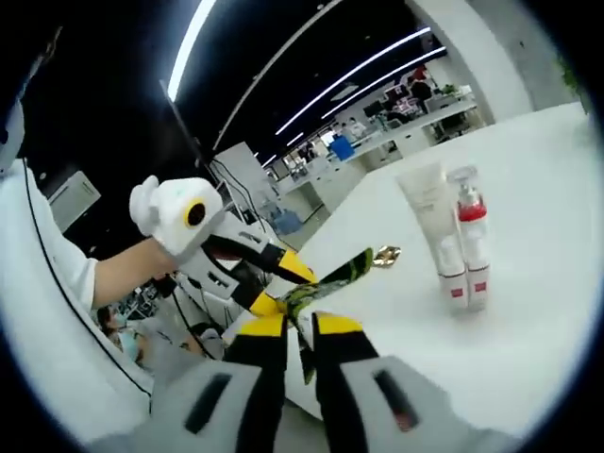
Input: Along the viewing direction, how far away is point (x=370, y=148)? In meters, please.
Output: 2.34 metres
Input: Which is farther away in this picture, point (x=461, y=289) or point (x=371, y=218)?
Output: point (x=371, y=218)
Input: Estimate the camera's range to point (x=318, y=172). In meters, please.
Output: 3.11 metres
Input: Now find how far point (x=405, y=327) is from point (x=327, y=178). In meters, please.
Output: 2.84 metres
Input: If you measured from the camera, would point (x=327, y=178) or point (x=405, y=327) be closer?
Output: point (x=405, y=327)
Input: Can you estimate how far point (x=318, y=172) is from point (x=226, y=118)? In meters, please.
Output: 2.16 metres
